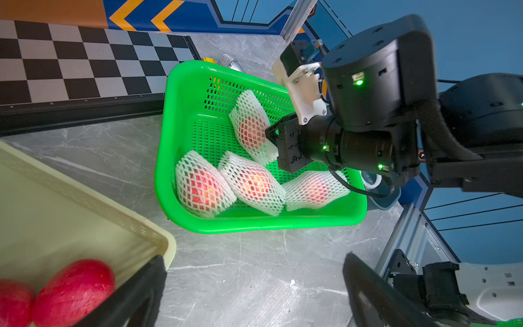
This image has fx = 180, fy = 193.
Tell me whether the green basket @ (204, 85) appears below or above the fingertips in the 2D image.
In the 2D image, the green basket @ (204, 85) is above the fingertips.
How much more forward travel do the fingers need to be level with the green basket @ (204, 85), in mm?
296 millimetres.
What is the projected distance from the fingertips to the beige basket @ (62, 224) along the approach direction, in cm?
Around 10.7 centimetres forward.
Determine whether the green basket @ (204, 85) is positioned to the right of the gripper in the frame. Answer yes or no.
No
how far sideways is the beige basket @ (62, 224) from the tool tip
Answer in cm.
24.0 centimetres to the left, more or less.
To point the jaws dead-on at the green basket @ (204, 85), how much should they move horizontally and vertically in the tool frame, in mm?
The gripper should go 94 millimetres to the left and 51 millimetres up.
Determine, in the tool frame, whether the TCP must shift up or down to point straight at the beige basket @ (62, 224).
In the end effector's frame, pointing straight at the beige basket @ (62, 224) requires the gripper to move down.
